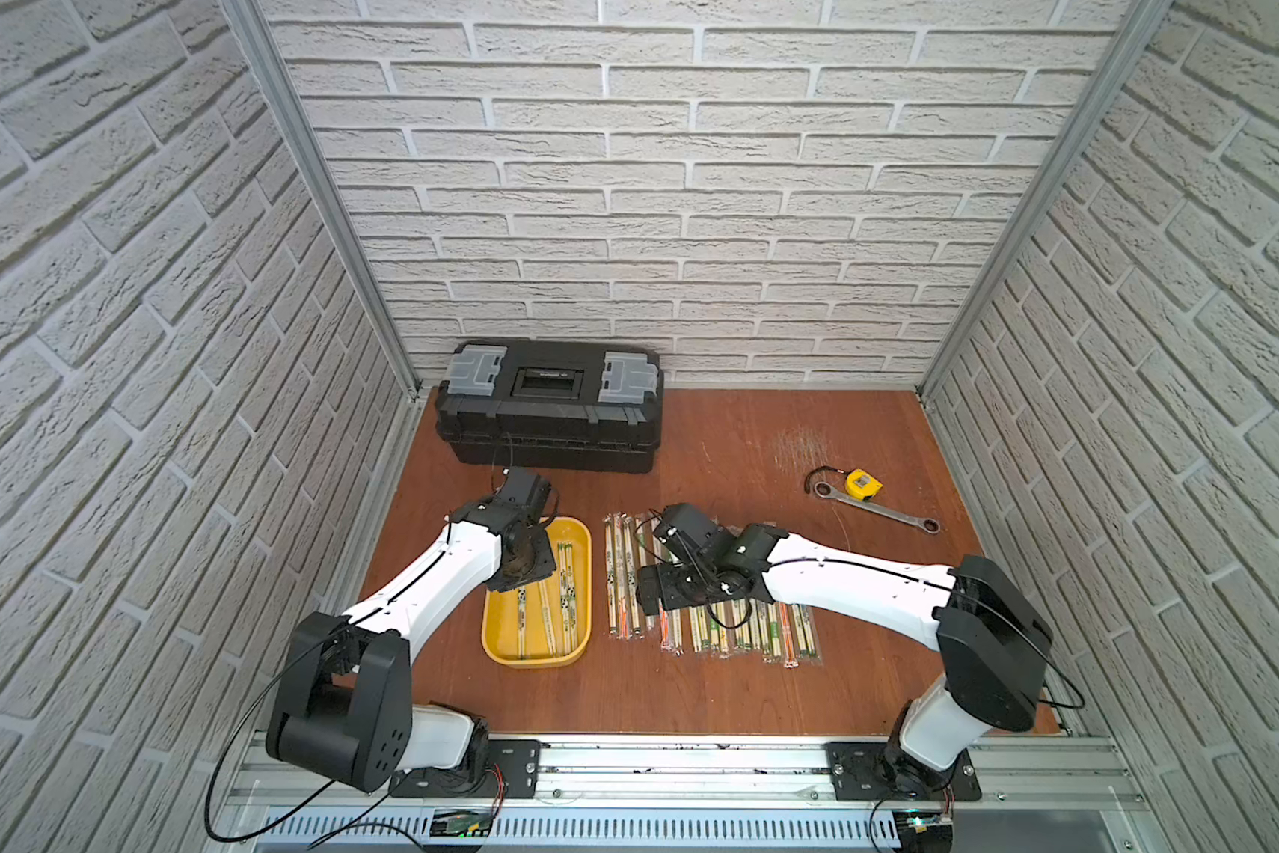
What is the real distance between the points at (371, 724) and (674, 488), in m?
0.710
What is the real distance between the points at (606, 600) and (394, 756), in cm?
48.3
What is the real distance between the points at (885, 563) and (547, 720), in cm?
55.5
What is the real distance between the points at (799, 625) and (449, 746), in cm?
55.0
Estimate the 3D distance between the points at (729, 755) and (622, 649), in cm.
21.6
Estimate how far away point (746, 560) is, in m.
0.600
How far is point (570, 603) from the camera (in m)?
0.906
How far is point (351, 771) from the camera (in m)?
0.420
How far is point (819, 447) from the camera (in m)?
1.126
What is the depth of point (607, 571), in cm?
94.3
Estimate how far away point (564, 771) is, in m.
0.770
